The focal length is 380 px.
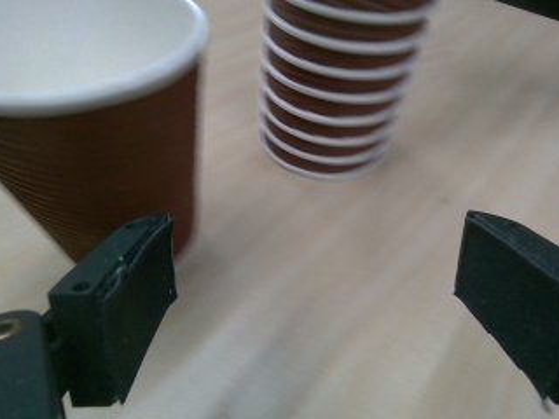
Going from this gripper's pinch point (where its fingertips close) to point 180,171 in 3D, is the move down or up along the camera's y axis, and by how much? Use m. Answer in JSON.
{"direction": "up", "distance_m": 0.022}

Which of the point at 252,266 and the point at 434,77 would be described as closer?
the point at 252,266

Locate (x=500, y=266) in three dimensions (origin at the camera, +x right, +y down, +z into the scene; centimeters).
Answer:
(4.3, 1.1, 7.3)

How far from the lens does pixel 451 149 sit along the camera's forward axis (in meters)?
0.27

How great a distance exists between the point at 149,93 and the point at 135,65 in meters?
0.06

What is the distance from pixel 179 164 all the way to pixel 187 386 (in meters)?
0.09

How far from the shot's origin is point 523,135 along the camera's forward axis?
289 mm

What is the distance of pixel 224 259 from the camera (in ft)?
0.64

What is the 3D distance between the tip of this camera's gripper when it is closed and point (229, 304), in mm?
81

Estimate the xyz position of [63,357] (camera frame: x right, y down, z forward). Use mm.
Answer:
(-37, 25, 64)

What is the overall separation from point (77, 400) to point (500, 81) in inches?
15.57

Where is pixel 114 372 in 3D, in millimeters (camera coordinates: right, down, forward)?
(-29, 29, 67)

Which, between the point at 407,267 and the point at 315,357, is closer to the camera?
the point at 315,357

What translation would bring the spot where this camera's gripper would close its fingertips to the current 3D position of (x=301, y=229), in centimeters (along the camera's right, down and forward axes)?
(0.2, 0.4, 9.7)

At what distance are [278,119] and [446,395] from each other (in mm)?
163

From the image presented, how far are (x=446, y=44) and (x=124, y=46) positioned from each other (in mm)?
347

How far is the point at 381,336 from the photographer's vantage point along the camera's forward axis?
17.3 centimetres

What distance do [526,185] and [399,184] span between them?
0.09 metres

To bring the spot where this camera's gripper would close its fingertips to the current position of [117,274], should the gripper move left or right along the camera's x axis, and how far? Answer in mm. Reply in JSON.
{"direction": "left", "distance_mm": 40}

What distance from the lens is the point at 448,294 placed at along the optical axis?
0.19m

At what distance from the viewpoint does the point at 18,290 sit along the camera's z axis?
0.17m

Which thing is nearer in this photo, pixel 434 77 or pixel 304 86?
pixel 304 86

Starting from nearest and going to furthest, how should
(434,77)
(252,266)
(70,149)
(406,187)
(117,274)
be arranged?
(117,274)
(70,149)
(252,266)
(406,187)
(434,77)

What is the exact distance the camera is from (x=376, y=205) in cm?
22.7

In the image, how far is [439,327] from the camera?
17.8 centimetres

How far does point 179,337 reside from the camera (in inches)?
6.51

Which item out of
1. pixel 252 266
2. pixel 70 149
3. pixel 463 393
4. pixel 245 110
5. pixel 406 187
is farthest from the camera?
pixel 245 110
